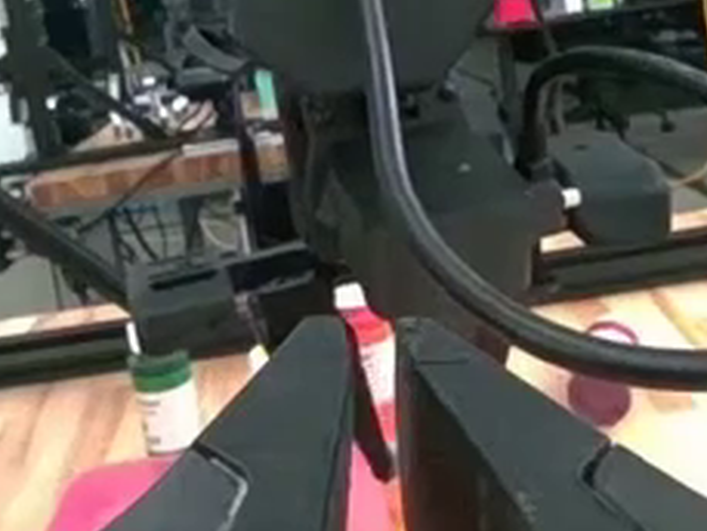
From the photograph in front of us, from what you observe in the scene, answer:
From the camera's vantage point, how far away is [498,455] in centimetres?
7.7

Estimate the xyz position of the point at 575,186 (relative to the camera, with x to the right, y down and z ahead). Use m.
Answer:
(0.073, -0.027, 0.336)

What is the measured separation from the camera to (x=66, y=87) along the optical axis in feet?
7.478

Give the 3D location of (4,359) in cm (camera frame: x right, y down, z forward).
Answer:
(-28.4, 7.6, 80.4)

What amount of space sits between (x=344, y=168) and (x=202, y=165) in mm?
1504

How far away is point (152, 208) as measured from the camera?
6.132 feet

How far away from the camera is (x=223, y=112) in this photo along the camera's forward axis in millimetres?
1858

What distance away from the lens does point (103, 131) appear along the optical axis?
7.157ft

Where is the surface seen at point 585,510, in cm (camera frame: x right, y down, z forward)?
(1.5, 1.6, 6.9)

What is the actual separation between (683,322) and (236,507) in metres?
0.675

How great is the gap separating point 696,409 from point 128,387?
1.293ft

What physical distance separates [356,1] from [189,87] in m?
1.598

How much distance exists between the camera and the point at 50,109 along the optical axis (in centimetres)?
223.5

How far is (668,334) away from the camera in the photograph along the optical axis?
2.254 feet

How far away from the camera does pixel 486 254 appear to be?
0.283 m

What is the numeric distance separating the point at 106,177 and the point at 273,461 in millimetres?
1790

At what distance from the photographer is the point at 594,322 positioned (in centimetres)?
71.8

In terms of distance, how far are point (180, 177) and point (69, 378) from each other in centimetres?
102.8
